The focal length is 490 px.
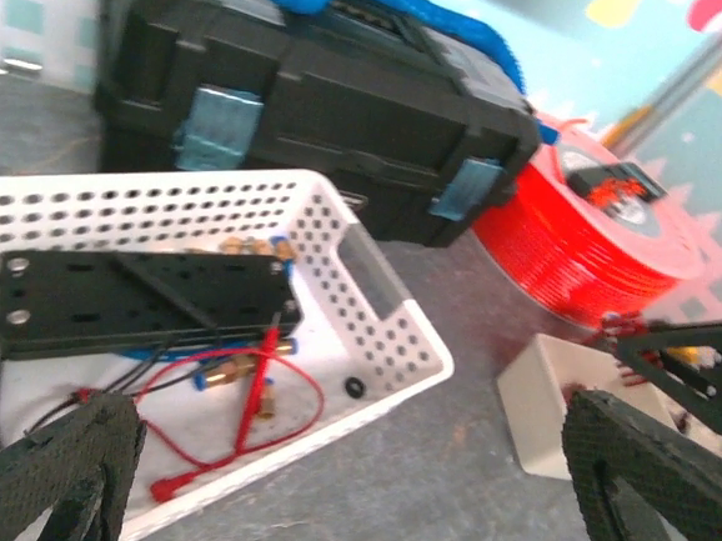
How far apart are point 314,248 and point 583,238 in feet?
1.070

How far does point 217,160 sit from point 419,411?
0.881 ft

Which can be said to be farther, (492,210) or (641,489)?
(492,210)

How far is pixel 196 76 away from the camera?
0.337 m

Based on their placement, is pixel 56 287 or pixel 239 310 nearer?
pixel 56 287

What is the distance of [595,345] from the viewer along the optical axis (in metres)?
0.580

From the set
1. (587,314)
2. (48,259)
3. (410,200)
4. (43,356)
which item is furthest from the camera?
(587,314)

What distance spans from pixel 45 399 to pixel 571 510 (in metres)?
0.420

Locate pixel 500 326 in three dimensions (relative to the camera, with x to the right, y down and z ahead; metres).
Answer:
(0.158, 0.064, 0.556)

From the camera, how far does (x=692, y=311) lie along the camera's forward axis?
2.443 ft

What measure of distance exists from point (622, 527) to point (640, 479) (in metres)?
0.011

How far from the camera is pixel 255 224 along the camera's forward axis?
0.442m

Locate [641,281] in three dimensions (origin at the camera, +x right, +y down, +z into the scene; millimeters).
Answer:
(337, 13, 586)

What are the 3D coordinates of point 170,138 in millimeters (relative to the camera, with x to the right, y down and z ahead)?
(-141, -98, 358)

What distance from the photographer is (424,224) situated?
1.830ft

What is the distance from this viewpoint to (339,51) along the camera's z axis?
1.298 ft

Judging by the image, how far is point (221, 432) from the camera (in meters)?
0.328

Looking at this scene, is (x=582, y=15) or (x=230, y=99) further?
(x=582, y=15)

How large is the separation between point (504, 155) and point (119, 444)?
47.0 centimetres

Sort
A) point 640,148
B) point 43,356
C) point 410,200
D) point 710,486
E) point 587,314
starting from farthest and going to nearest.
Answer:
point 640,148, point 587,314, point 410,200, point 43,356, point 710,486

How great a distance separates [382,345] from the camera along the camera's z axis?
0.399 meters

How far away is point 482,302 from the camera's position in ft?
1.878

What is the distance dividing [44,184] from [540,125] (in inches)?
20.28
